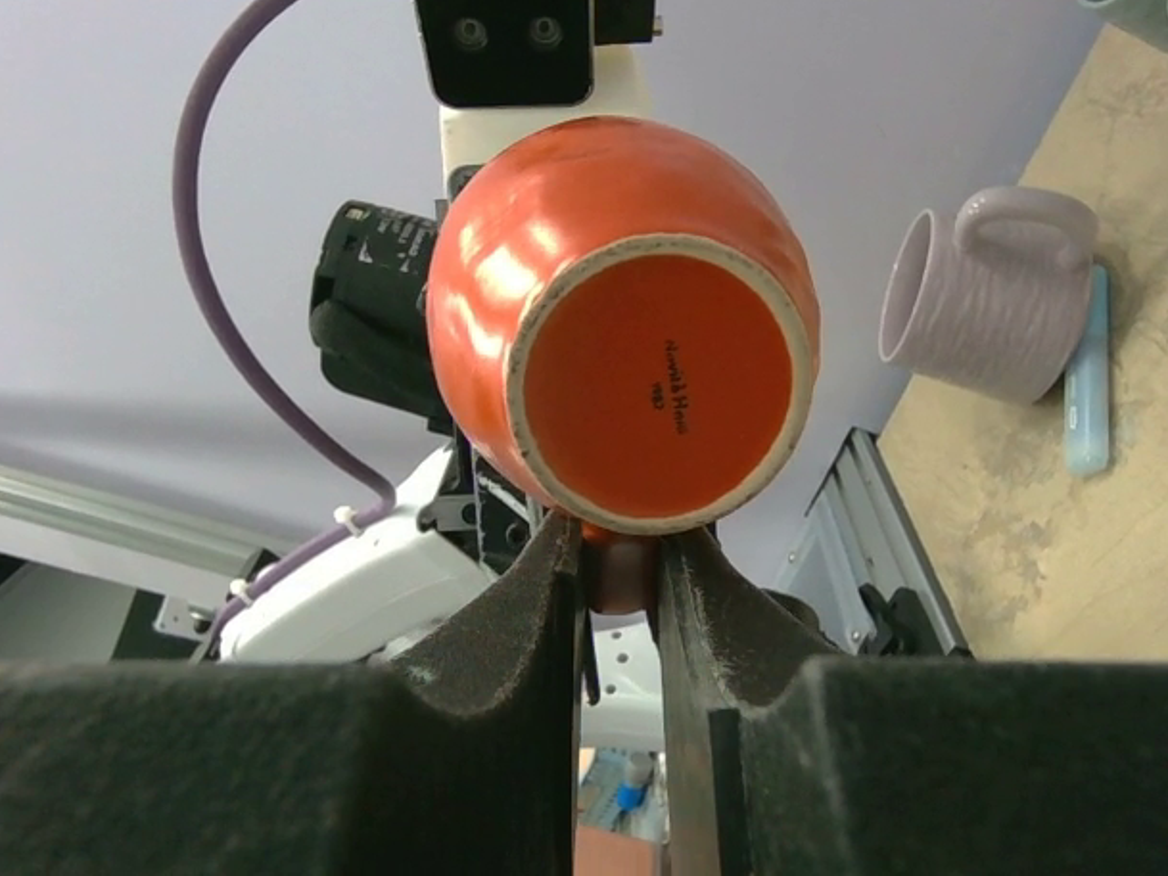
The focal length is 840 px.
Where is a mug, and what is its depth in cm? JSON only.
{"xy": [626, 309], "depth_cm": 10.0}
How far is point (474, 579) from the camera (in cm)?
36.8
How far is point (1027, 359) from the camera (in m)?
0.437
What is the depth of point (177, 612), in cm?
109.6
